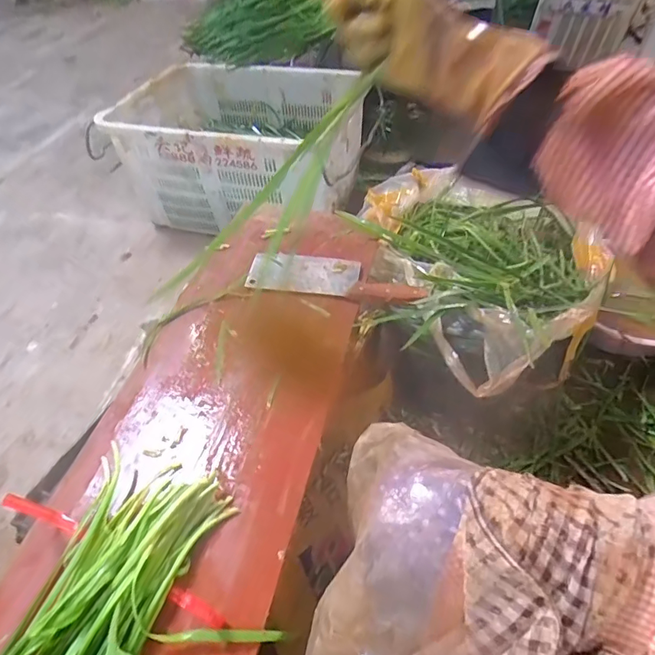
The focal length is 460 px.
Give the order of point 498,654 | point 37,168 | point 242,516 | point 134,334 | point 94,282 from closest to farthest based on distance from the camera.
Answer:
point 498,654
point 242,516
point 134,334
point 94,282
point 37,168

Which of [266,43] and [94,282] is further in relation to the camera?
[266,43]

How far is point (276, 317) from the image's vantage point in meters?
0.68

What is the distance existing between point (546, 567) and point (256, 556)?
27.5 centimetres

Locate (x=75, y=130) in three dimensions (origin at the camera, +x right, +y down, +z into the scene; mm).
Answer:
(-1046, -818, 1914)

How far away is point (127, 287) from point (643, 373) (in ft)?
4.26

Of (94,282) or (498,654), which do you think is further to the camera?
(94,282)

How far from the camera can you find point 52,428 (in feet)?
3.27

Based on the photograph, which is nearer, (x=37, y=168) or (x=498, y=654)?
(x=498, y=654)

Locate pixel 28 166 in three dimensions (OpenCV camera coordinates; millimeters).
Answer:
(-1157, -621, 1779)

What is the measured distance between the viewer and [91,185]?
1.63 m

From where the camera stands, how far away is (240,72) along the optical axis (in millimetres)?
1438

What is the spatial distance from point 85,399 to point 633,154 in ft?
3.51

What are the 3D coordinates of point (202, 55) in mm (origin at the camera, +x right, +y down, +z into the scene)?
(-405, -884, 1495)

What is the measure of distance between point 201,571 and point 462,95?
1.654 feet

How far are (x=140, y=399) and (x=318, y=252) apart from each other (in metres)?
0.36

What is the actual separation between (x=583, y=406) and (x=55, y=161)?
1.95 metres

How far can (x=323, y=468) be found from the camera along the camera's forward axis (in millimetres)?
677

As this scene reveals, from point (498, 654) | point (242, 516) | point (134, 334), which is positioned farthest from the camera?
point (134, 334)

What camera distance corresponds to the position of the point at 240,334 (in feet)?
2.19

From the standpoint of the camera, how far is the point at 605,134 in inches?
13.05

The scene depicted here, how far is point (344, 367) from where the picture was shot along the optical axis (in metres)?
0.67

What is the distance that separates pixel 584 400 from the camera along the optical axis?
38.37 inches
